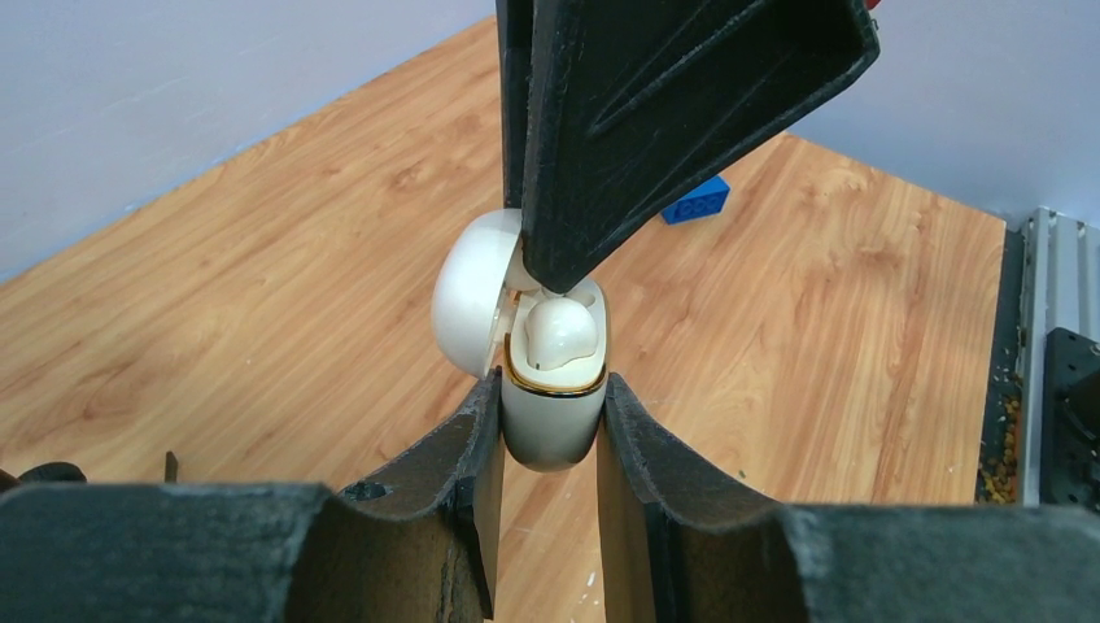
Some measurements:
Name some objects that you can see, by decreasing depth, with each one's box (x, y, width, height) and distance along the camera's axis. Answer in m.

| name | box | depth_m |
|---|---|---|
| black object | [163, 452, 16, 31] | 0.354 |
| black object | [497, 0, 382, 292] | 0.106 |

